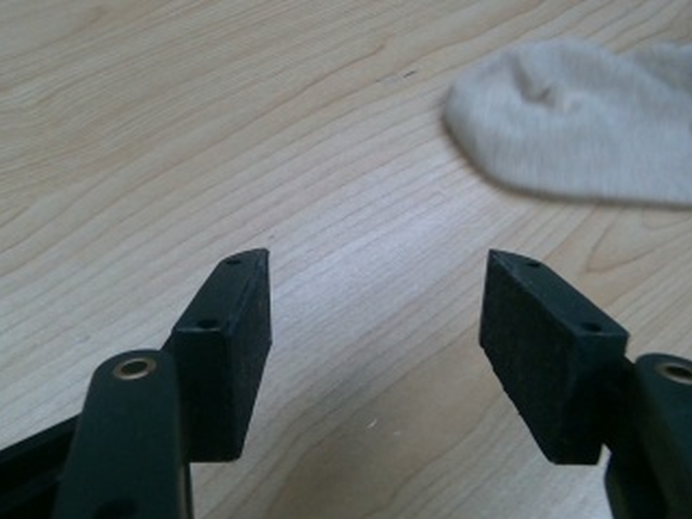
I'm trying to figure out if pixel (182, 375) or the flat sock near (610, 130) is closer to the camera. Which?
A: pixel (182, 375) B: the flat sock near (610, 130)
=> A
What's the depth of pixel (530, 461) in this frame?
A: 126 mm B: 84 mm
=> A
Can you tell how far pixel (293, 336) is from the camera?
A: 240 mm B: 139 mm
=> B
Can you tell how far pixel (42, 416) is from the camera?
A: 230 mm B: 798 mm C: 429 mm D: 124 mm
=> D
depth from camera for pixel (571, 213)
A: 169 mm B: 268 mm
=> A
Pixel (286, 152) is how far from the camera?
A: 327 mm B: 175 mm
=> B
Depth reading at pixel (234, 357)?
A: 26 mm B: 16 mm C: 73 mm D: 44 mm
=> C
